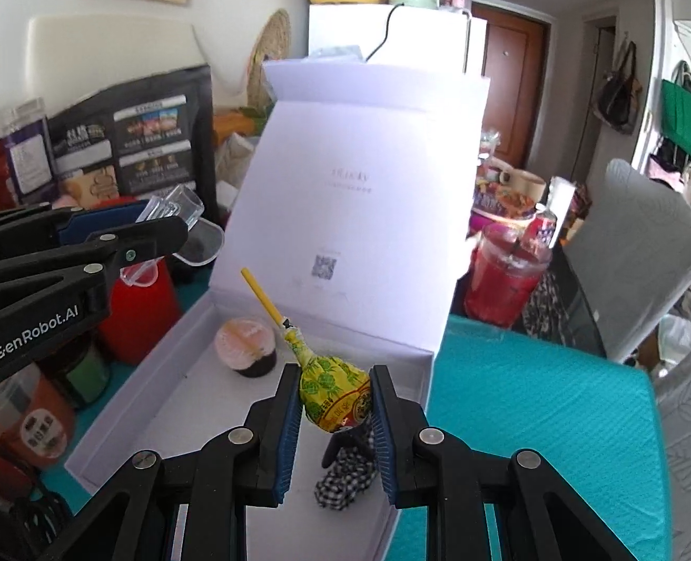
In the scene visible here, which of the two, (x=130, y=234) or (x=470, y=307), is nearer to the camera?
(x=130, y=234)

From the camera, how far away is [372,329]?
10.40 inches

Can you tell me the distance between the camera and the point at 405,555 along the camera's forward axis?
169mm

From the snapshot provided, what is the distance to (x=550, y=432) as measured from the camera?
0.239 m

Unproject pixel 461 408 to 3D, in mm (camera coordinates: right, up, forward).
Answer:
(108, -117, 270)

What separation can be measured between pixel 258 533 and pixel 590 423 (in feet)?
1.056

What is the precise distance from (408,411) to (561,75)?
3594 millimetres

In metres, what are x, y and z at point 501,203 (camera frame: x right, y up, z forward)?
(0.219, 0.109, 0.411)

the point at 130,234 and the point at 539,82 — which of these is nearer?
the point at 130,234

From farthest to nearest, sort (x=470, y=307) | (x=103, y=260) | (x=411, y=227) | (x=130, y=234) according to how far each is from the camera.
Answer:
(x=470, y=307) > (x=411, y=227) > (x=130, y=234) > (x=103, y=260)

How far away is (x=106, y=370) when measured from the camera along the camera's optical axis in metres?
0.261

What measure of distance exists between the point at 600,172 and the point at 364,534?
2.370 meters

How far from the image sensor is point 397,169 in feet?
0.917

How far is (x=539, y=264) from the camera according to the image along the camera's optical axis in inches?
11.49

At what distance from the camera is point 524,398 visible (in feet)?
0.889

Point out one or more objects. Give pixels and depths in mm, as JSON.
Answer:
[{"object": "raised lid", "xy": [369, 167], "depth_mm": 286}, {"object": "yellow lollipop", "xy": [334, 391], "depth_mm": 104}, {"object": "black-and-white checked hair clip", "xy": [346, 481], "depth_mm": 191}, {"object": "open white box", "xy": [174, 403], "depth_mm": 254}]

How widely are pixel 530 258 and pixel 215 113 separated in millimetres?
550

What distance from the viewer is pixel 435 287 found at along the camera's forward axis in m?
0.258
